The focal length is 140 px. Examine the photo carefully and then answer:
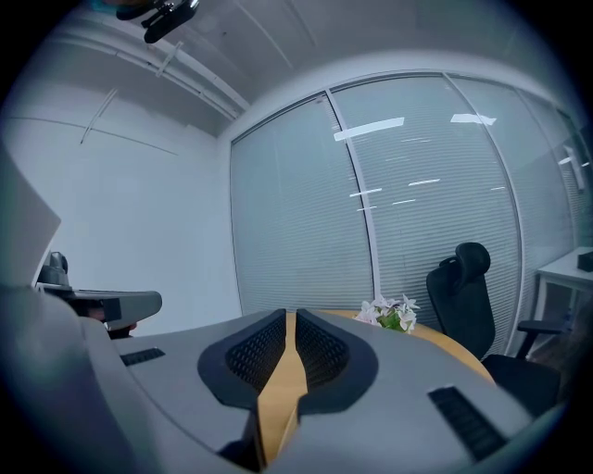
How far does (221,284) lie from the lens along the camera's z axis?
41.21 inches

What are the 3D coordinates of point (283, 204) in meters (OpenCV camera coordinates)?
(-0.090, -0.237, 0.928)

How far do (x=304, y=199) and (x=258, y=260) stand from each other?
1.801 feet

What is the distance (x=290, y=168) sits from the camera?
90.8cm

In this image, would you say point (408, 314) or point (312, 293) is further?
point (312, 293)

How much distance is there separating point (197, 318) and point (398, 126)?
73.14 inches

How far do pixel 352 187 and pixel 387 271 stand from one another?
0.505 m

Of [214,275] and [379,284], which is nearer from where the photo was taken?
[379,284]

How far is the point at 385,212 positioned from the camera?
66.7 cm

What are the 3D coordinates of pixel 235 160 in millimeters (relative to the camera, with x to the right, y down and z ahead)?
(-562, -730, 1143)

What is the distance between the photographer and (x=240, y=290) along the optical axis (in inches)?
42.83

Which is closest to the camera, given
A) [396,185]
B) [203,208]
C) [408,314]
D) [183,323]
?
[408,314]

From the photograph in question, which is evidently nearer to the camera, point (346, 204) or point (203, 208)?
point (346, 204)

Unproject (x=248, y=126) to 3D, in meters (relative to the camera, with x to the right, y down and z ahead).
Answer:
(-0.443, -1.053, 1.061)

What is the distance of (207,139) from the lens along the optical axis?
3.787 feet

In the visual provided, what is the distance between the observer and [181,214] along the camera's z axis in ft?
2.898

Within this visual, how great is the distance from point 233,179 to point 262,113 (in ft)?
2.214

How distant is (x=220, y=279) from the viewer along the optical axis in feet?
3.437

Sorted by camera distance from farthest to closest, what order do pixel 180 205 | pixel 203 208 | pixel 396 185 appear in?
pixel 203 208 > pixel 180 205 > pixel 396 185

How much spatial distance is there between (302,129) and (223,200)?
2.889ft

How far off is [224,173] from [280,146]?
60.0 cm

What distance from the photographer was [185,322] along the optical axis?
729mm

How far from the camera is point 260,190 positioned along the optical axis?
1.009m
